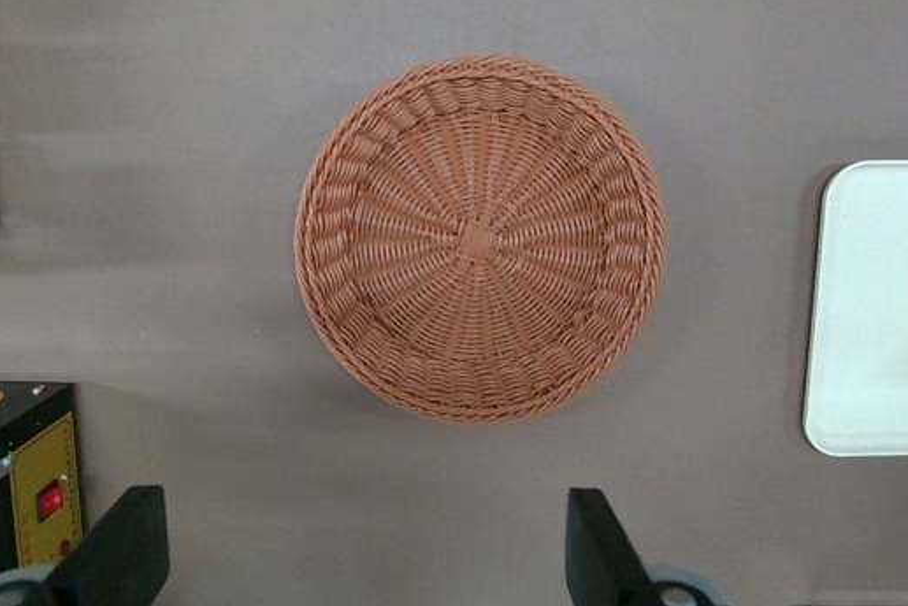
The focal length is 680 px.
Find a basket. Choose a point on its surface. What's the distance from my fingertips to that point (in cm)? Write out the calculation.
Where the fingertips would meet: pixel (372, 498), depth ≈ 16.3 cm
Basket: pixel (478, 243), depth ≈ 58.5 cm
Ahead = object depth − fingertip depth = 58.5 − 16.3 = 42.2 cm
Right of the fingertips ≈ 6.0 cm
Down from the fingertips ≈ -8.4 cm
Distance = √(ahead² + right² + down²) = √(42.2² + 6.0² + (-8.4)²) = 43.4 cm
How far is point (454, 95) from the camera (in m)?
0.542
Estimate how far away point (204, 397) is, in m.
0.624
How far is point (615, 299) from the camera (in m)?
0.568
